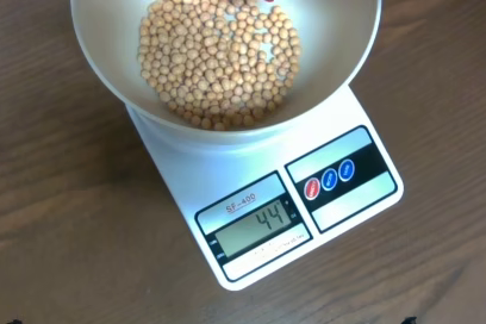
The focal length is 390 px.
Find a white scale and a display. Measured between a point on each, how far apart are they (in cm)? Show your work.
White scale: pixel (270, 195), depth ≈ 27.3 cm
Display: pixel (268, 219), depth ≈ 27.2 cm
Gap in the image plane ≈ 1.7 cm
Depth gap = 27.3 - 27.2 = 0.1 cm
Distance = √(gap in the image plane² + depth gap²) = √(1.7² + 0.1²) = 1.7 cm
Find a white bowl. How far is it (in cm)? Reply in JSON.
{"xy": [337, 23], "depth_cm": 23.6}
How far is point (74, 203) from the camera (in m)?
0.292
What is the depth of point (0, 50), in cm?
31.1
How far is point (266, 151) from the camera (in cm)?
27.5
